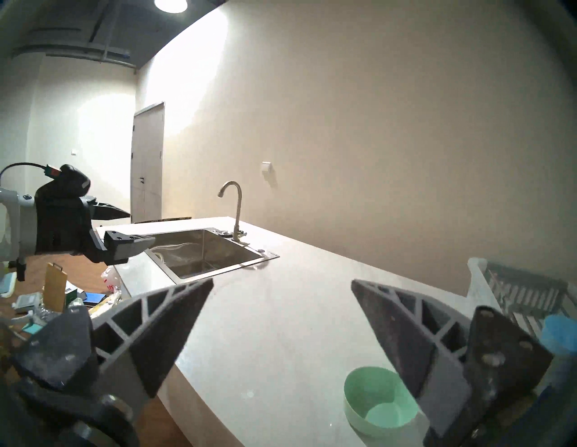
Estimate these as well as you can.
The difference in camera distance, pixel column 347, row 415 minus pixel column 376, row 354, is -0.157 m.
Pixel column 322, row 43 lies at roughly 1.255 m from the camera.
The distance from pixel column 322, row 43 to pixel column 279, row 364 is 1.665 m.
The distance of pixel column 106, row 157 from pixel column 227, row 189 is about 3.009 m.
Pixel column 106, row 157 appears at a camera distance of 3.320 m.
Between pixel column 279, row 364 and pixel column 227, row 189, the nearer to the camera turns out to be pixel column 279, row 364.
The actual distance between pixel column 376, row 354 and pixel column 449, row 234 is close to 0.822 m.
